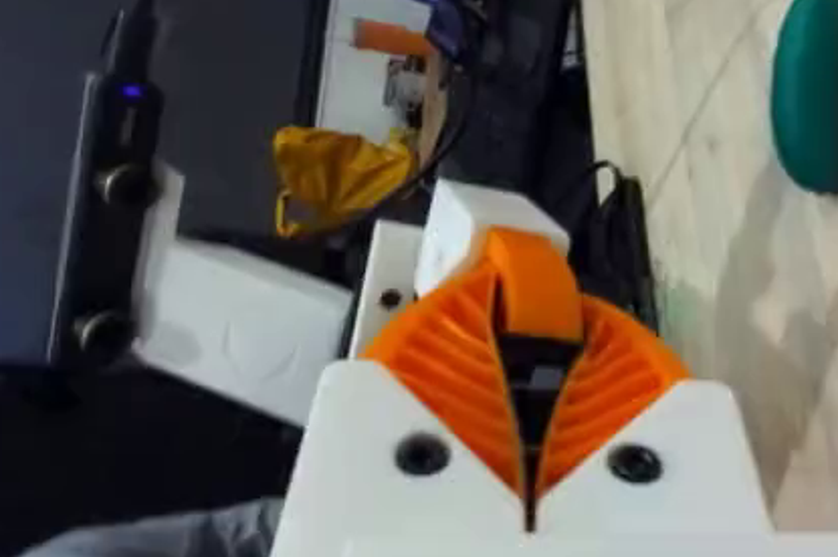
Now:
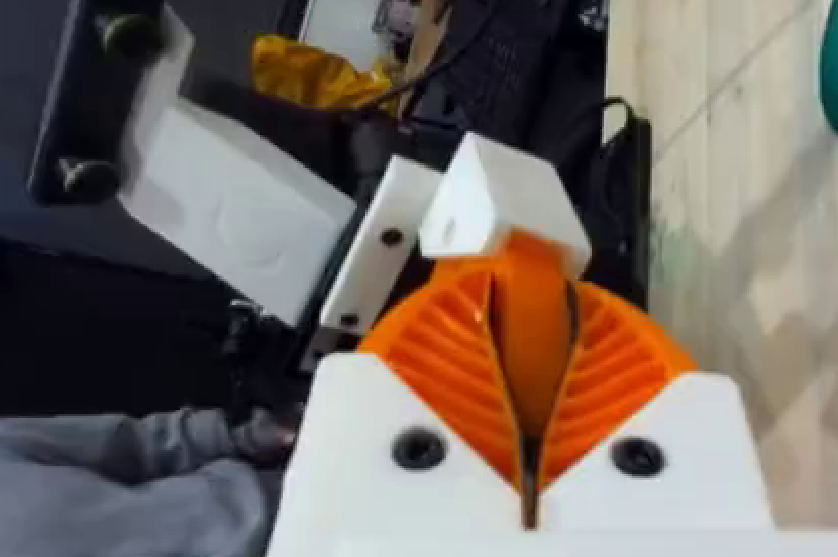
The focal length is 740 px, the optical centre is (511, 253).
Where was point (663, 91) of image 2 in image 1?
[643, 146]
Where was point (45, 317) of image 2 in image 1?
[113, 432]
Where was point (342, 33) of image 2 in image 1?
[355, 112]
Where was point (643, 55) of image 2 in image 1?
[623, 114]
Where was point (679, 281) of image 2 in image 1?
[687, 336]
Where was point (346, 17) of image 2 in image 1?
[356, 96]
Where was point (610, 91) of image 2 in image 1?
[599, 155]
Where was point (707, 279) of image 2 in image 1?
[711, 333]
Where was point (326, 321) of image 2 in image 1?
hidden
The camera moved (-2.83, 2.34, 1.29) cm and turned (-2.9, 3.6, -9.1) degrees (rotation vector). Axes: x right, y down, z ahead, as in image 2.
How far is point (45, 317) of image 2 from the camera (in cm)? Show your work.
Same point in image 1: (113, 432)
Lens distortion: small
Corrected for the turn = (113, 432) rotated by (2.9, -3.6, 9.1) degrees = (34, 328)
Parallax in x = 34 - 45 = -11 px
Pixels from centre = 34 - 511 = -477 px
Depth = (focal length * move right - pixels from centre * move ahead) / parallax = (740 * (-2.83) - (-477) * 1.29) / (-11) = (-2094.2 - (-615.33)) / (-11) = -1478.87 / (-11) = 134.4 cm
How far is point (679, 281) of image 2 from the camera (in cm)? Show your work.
Same point in image 1: (687, 336)
Lens distortion: small
Corrected for the turn = (687, 336) rotated by (2.9, -3.6, 9.1) degrees = (626, 320)
Parallax in x = 626 - 679 = -53 px
Pixels from centre = 626 - 511 = 115 px
Depth = (focal length * move right - pixels from centre * move ahead) / parallax = (740 * (-2.83) - 115 * 1.29) / (-53) = (-2094.2 - 148.35) / (-53) = -2242.55 / (-53) = 42.3 cm
